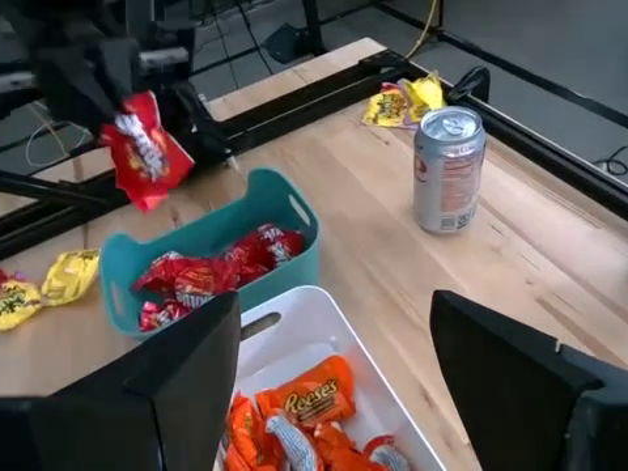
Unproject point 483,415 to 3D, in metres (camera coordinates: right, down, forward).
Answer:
(0.033, 0.035, 0.083)

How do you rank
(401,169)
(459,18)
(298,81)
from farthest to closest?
(459,18)
(298,81)
(401,169)

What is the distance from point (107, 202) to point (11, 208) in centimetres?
17.5

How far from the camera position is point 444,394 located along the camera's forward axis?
352 millimetres

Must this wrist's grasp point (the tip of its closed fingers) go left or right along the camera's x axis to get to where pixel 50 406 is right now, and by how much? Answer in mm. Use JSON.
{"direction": "left", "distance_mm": 31}

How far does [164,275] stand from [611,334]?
16.29 inches

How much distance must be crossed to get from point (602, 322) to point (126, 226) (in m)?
0.544

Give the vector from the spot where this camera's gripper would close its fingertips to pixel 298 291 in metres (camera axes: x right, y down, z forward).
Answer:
(-0.020, 0.027, 0.238)

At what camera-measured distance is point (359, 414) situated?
346 millimetres

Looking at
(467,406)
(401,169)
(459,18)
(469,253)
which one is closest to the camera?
(467,406)

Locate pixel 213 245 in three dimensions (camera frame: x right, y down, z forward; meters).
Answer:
(-0.117, 0.011, 0.491)

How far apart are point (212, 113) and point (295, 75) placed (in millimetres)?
166

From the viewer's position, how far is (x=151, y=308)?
419 millimetres

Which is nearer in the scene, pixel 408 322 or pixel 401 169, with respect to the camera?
pixel 408 322

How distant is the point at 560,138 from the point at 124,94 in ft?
6.056

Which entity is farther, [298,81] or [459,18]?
[459,18]

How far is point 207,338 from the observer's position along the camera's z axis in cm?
7.8

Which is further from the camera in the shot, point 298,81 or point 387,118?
point 298,81

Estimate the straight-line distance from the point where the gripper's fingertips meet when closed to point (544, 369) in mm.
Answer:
52

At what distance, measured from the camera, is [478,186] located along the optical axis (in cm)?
42.2

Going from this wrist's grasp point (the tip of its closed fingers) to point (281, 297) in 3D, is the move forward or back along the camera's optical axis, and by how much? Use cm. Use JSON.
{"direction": "forward", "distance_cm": 23.7}

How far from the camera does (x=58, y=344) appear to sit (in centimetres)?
44.9

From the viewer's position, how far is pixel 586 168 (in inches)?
18.48

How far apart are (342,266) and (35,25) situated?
0.336 meters

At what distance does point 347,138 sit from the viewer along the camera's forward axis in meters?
0.612

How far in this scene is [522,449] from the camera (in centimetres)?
7.1

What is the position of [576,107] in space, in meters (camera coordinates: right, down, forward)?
(1.124, -0.548, 1.842)
